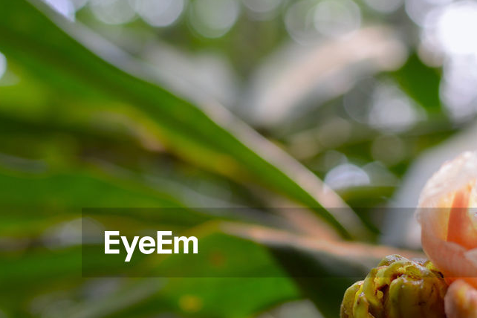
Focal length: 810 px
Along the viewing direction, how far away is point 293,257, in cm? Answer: 24.7 cm.
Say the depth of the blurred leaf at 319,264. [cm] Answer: 24.4 cm.
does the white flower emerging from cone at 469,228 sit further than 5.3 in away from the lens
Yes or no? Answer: Yes.
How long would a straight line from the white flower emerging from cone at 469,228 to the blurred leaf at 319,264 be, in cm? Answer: 6.6 cm.
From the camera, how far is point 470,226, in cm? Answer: 18.4 cm.
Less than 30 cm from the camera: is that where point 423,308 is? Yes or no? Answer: Yes.
